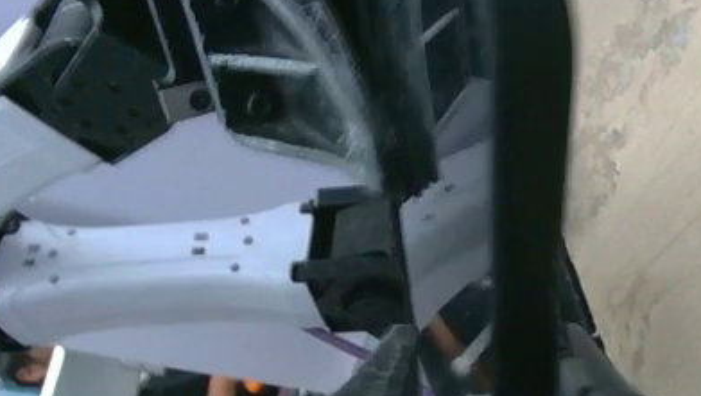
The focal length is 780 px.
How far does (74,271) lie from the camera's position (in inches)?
18.95

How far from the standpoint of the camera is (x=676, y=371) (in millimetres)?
339

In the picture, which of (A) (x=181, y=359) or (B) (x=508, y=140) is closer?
(B) (x=508, y=140)

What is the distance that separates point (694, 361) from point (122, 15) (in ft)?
0.900

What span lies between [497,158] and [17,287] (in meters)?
0.440

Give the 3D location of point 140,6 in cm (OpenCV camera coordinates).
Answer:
(-7.6, -7.1, 31.5)

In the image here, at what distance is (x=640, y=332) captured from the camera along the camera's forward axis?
0.376m

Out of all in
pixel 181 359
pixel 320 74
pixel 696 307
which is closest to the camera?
pixel 320 74

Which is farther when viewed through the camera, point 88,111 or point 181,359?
point 181,359

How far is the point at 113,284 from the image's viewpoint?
476mm

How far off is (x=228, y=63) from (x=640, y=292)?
0.859 ft

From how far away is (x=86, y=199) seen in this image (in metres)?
0.783

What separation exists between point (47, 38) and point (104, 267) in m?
0.174

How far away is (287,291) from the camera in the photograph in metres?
0.451

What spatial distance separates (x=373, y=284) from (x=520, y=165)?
338mm

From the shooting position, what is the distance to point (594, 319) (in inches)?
16.87

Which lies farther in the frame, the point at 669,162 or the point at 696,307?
the point at 669,162

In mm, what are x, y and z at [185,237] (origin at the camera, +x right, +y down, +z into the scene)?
(-94, 24, 480)

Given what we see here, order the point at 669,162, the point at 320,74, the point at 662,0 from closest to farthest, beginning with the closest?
the point at 320,74 < the point at 669,162 < the point at 662,0

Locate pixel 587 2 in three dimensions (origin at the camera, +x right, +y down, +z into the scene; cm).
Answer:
(17.3, -14.3, 56.1)

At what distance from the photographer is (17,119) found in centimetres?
36.3

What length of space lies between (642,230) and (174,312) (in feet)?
0.903

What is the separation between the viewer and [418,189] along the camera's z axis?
17.0 centimetres
